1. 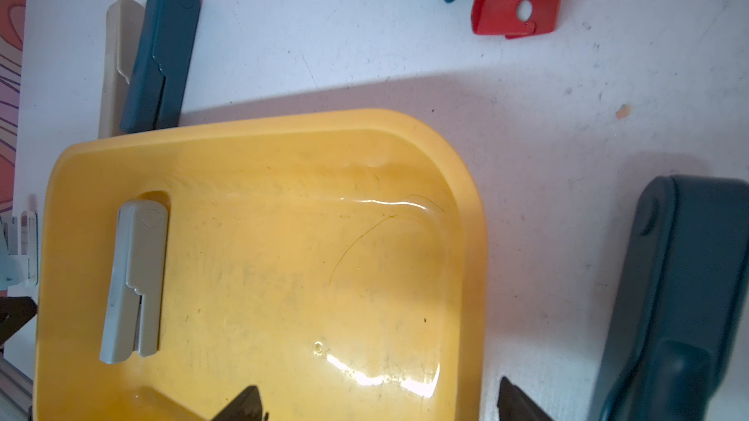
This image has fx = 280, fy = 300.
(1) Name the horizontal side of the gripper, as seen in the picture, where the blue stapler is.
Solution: left
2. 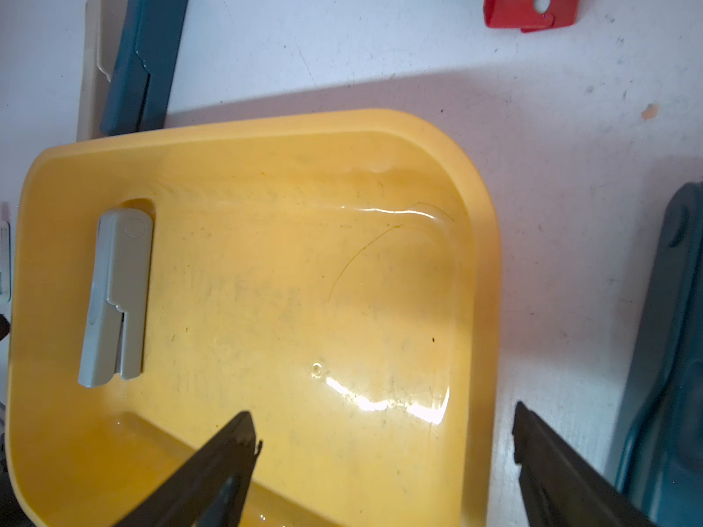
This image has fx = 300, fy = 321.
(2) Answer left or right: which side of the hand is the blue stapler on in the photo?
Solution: left
